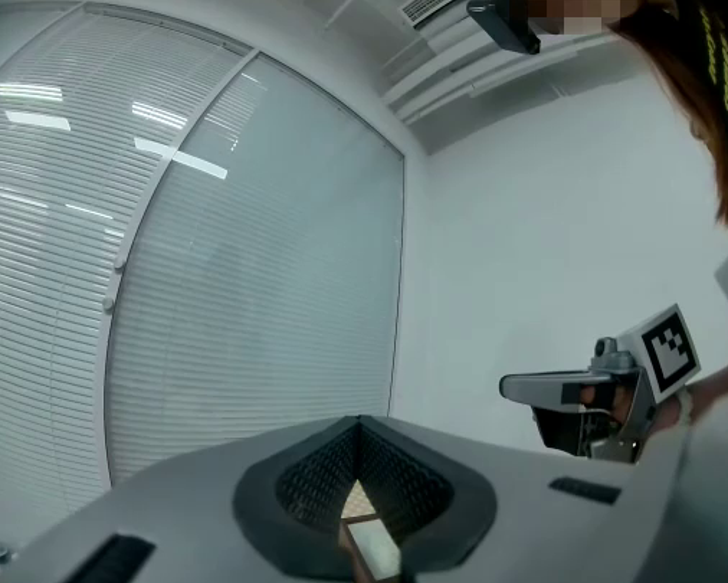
The spot at (x=389, y=134) closer than 800 millimeters to the lens?
no
So how far away from us is the spot at (x=235, y=150) in this picture? A rough figure will do.
640 millimeters
How far apart are the spot at (x=232, y=190) and the spot at (x=407, y=187) in real space, point to point? A rough figure will do.
1041 millimeters
As seen in the photo, which lies farther from the camera: the spot at (x=521, y=341) or the spot at (x=278, y=254)?
the spot at (x=521, y=341)
Is the spot at (x=478, y=246) out past 500 millimeters from the camera?
yes
How far does the camera sit from the spot at (x=232, y=190)? A rough figure will do.
626 millimeters
Between the spot at (x=478, y=246) and the spot at (x=521, y=341), what's the distance? A rough figure will do.
566 millimeters
What's the depth to the spot at (x=407, y=187)? A rough figure will do.
1320 millimeters
